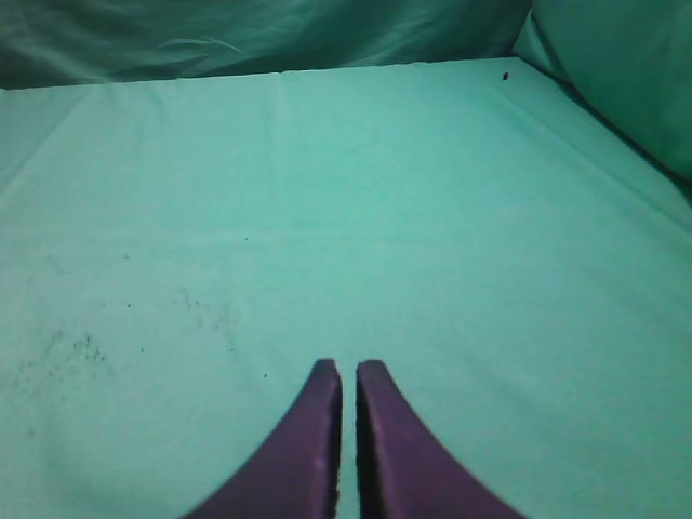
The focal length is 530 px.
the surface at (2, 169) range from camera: 20.1 inches
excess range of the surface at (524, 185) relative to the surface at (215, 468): 7.0 inches
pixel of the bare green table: (325, 215)
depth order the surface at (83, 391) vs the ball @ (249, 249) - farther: not found
